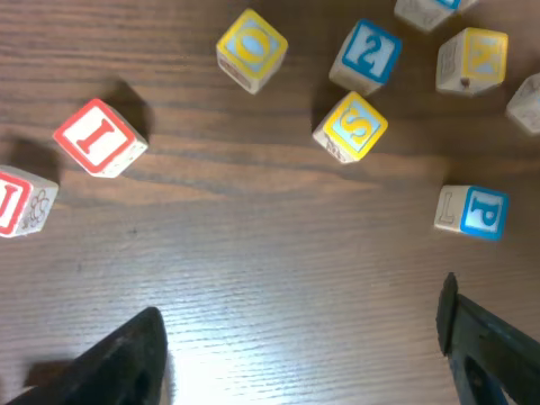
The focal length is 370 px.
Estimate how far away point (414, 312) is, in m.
0.255
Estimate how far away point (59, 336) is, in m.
0.216
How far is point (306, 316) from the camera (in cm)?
24.2
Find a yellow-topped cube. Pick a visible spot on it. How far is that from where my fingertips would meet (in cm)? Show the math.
Where the fingertips would meet: at (295, 335), depth ≈ 9.5 cm
Yellow-topped cube: at (252, 46), depth ≈ 20.0 cm
Forward = object depth − fingertip depth = 20.0 − 9.5 = 10.5 cm
Right of the fingertips ≈ -2.4 cm
Down from the fingertips ≈ -12.0 cm
Straight-line distance = √(forward² + right² + down²) = √(10.5² + (-2.4)² + (-12.0)²) = 16.1 cm
